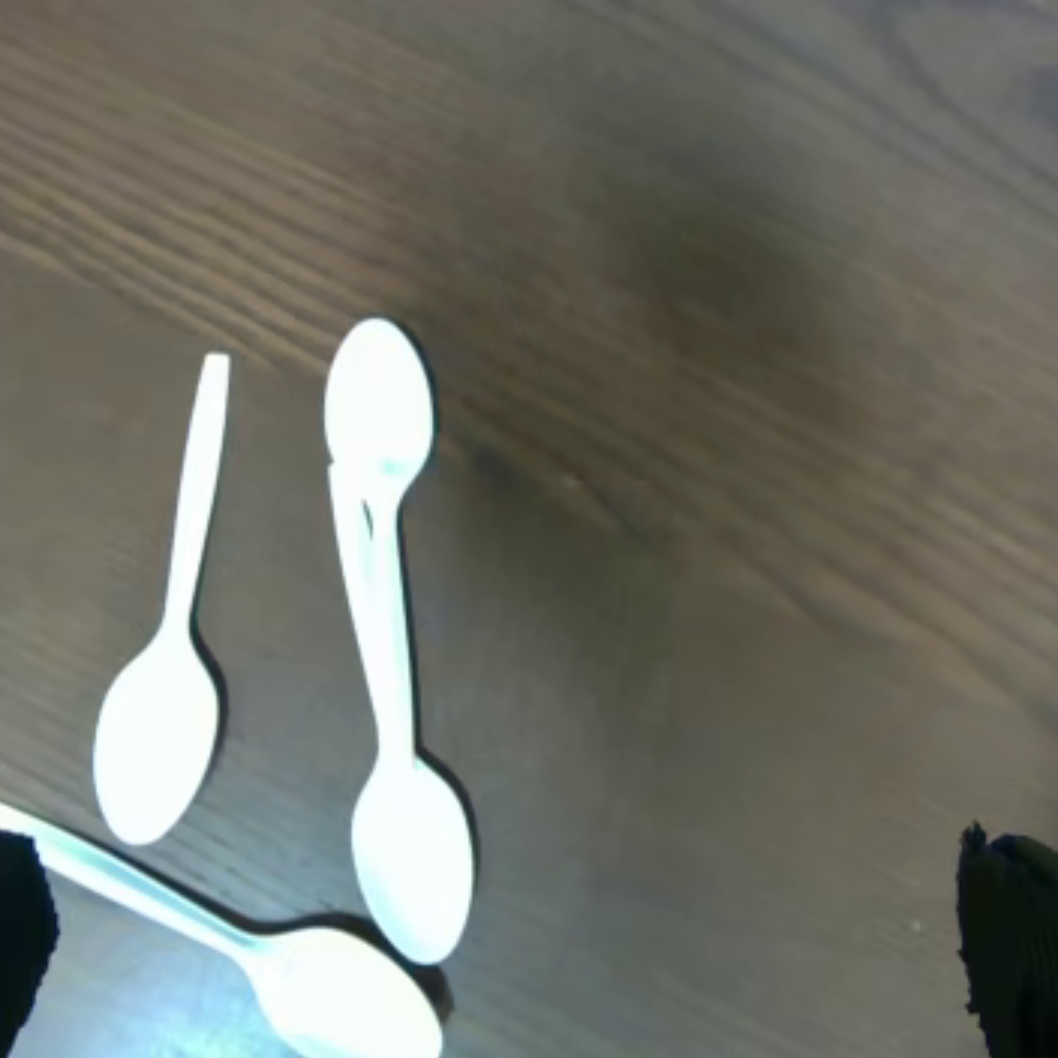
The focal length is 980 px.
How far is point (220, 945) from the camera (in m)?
0.313
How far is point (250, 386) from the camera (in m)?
0.353
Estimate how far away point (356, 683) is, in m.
0.335
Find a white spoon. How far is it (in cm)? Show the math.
Location: (157, 734)
Endpoints: (137, 841), (225, 356)
Apparent size = √((225 − 137)² + (841 − 356)²) = 493 px
Real size ≈ 17.0 cm
Depth = focal length × real size / apparent size = 980 × 17.0 / 493 = 33.8 cm
